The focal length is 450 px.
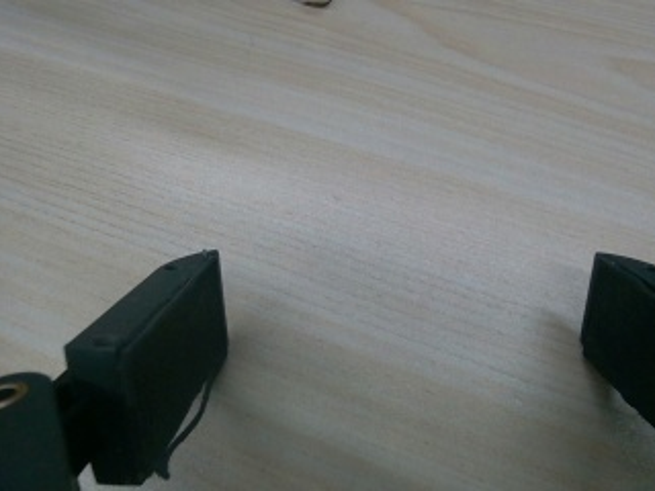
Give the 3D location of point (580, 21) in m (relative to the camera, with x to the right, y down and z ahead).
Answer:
(0.090, -0.080, 0.151)

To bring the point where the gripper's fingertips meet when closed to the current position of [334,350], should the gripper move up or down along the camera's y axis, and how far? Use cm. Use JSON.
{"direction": "down", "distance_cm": 1.8}

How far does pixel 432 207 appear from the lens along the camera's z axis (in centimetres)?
11.8

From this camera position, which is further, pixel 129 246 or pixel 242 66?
pixel 242 66

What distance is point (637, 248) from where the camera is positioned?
0.354 feet

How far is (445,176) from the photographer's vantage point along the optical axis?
0.403 feet

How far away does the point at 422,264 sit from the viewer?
11.1cm

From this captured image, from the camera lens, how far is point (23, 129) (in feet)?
0.468

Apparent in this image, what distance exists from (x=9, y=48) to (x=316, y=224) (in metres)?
0.131

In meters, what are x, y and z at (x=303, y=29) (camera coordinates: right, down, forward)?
(-0.008, -0.076, 0.157)

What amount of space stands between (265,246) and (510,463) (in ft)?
0.246

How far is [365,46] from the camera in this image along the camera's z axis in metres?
0.151

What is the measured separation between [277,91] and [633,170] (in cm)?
10.9

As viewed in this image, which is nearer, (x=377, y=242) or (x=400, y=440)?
(x=400, y=440)

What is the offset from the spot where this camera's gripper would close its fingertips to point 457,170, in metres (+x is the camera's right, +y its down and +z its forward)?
(0.018, -0.028, 0.012)

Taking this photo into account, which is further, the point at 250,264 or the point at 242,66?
the point at 242,66

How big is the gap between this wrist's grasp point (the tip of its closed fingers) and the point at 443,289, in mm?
11

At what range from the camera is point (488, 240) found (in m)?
0.112

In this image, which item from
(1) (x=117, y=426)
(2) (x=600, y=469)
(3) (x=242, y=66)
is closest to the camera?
(1) (x=117, y=426)

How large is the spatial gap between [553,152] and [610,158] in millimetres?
16

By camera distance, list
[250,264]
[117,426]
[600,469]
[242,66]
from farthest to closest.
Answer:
[242,66] → [250,264] → [600,469] → [117,426]

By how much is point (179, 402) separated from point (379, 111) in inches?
3.94

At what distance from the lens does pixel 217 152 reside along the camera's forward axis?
0.133m

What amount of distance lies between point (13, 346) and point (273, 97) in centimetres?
9.6

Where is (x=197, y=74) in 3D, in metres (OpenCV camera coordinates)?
(-0.042, -0.056, 0.149)

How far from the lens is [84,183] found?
0.429 feet

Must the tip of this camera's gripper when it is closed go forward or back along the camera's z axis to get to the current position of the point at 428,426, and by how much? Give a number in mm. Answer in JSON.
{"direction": "back", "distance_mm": 18}
